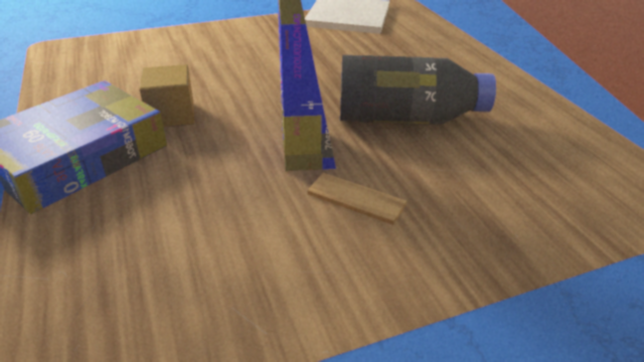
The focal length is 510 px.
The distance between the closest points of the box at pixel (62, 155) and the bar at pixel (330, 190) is 11.9 cm.
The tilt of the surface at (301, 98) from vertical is 0°.
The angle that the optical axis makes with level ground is 38°.
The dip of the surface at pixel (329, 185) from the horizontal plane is 0°.
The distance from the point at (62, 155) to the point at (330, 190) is 17.1 cm.
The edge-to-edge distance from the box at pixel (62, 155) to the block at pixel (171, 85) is 0.5 cm.
